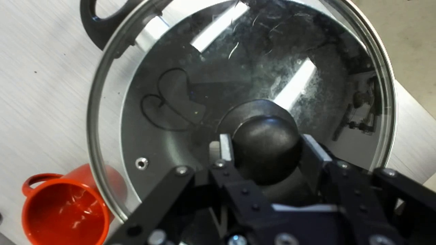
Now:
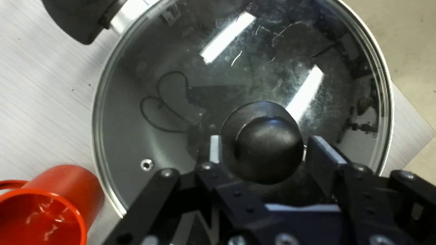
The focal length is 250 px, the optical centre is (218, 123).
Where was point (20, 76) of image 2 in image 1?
[63, 84]
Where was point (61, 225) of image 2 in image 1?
[89, 217]
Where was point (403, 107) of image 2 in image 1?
[422, 119]
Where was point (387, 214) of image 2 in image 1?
on the gripper
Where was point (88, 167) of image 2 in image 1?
[114, 166]
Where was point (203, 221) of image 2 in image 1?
on the gripper
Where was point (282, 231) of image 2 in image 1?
on the gripper
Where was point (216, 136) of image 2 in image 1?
moved
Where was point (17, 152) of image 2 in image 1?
[57, 150]
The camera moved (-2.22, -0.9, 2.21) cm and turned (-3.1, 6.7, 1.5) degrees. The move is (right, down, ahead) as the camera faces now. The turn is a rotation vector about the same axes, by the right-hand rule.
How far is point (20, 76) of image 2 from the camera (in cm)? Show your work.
Same point in image 1: (63, 84)
Lens distortion: small
Without the rotation = (63, 84) rotated by (3.1, -6.7, -1.5) degrees = (16, 71)
Disparity in y = 71 - 76 = -5 px, too small to triangulate
Depth by eye: about 28.3 cm
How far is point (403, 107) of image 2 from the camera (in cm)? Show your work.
Same point in image 1: (422, 119)
Lens distortion: small
Without the rotation = (422, 119) rotated by (3.1, -6.7, -1.5) degrees = (377, 102)
Disparity in x = 377 - 403 = -26 px
Pixels from centre = 377 - 218 = 159 px
Depth = (focal length * move right - pixels from centre * move ahead) / disparity = (250 * (-2.22) - 159 * 2.21) / (-26) = (-555 - 351.39) / (-26) = -906.39 / (-26) = 34.9 cm
